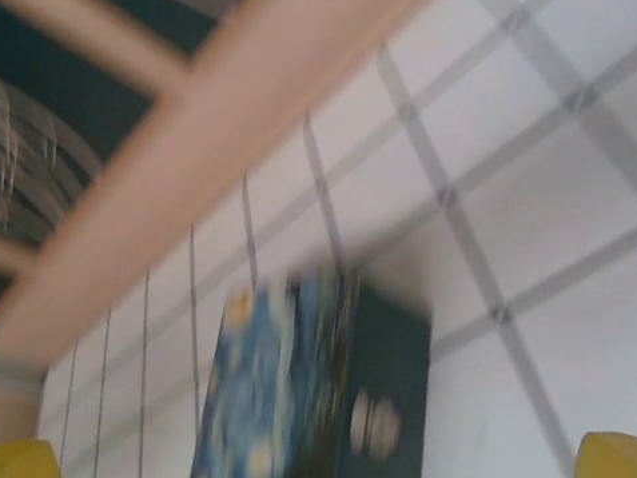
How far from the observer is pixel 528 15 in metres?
0.388

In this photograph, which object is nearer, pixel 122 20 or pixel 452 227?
pixel 452 227

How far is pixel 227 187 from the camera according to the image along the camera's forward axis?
2.008 ft

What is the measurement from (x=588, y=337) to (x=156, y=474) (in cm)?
40.8

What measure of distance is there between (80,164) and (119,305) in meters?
0.214

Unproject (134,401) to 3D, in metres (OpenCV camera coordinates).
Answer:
(-0.207, 0.183, 0.577)

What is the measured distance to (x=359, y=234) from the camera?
423mm

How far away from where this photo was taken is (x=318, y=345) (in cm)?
29.4

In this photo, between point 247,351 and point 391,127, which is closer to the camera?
point 247,351

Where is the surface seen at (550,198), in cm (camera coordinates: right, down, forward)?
(13.7, -2.4, 31.6)

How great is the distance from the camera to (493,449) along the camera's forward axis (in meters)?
0.278

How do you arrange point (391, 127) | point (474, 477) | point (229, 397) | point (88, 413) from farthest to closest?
point (88, 413) → point (391, 127) → point (229, 397) → point (474, 477)

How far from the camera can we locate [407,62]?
0.465m

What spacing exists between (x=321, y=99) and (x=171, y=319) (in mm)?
291

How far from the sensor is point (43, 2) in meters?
0.460

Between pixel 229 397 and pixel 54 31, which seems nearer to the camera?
pixel 229 397

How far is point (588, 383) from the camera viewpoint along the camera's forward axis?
0.259m

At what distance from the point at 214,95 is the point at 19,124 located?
20.4 centimetres

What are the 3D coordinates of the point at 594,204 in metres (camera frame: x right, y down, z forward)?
(0.152, -0.019, 0.296)

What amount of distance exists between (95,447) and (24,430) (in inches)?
11.13

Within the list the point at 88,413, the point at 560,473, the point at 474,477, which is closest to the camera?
the point at 560,473

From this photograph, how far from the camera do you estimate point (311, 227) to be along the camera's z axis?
0.470m

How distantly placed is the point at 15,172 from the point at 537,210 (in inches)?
21.27
